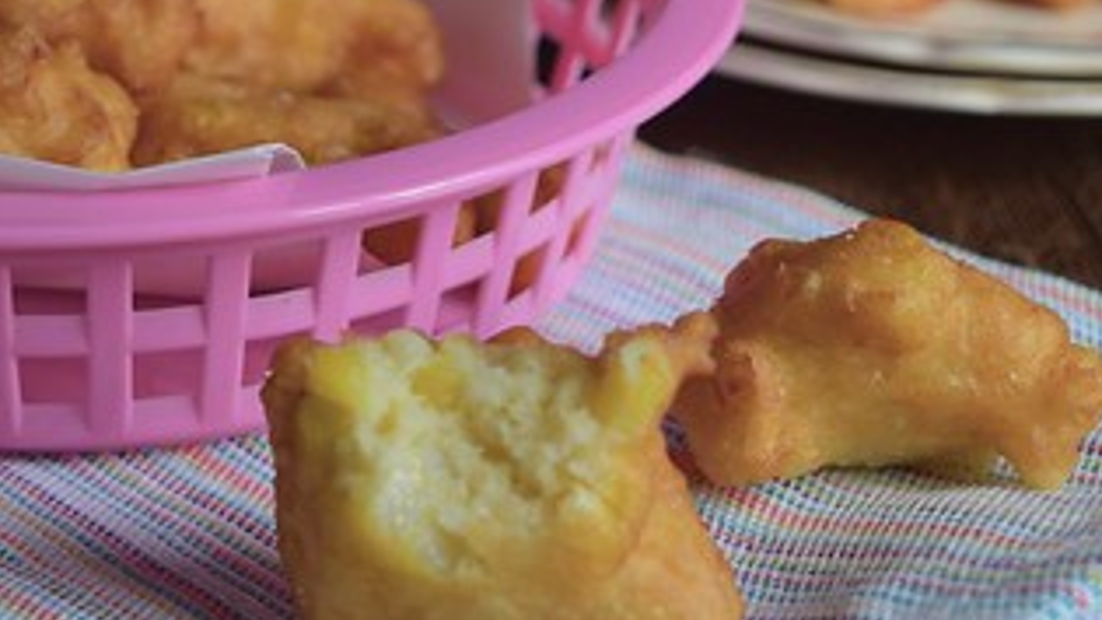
Tell me the distance between the camera and the golden fried fritter located at <491, 509>. Measure in millimetres.
roughly 415 mm

